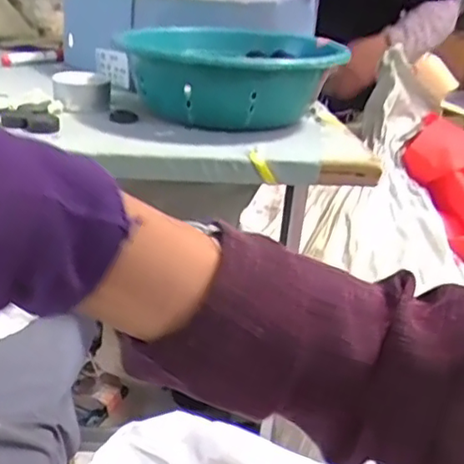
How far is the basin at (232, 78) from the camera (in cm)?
71.5
